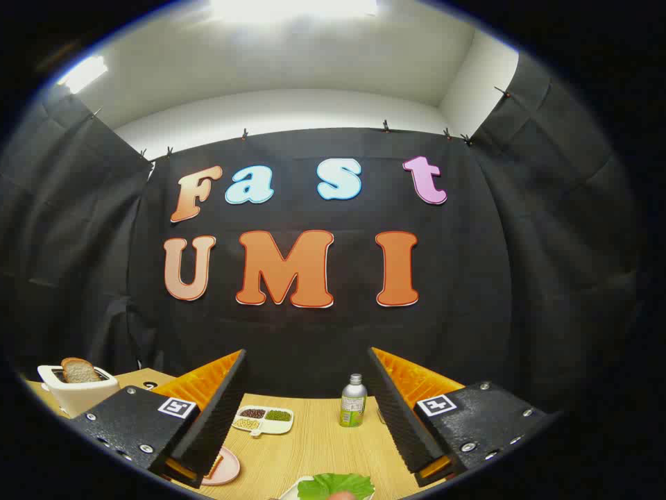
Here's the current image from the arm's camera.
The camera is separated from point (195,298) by 0.816 metres.
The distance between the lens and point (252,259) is 0.834 metres.
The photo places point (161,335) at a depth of 0.798 metres.
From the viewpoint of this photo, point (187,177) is 1.042 metres away.
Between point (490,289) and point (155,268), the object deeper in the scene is point (155,268).
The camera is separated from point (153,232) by 0.941 metres.
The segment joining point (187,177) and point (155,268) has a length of 0.612 metres.
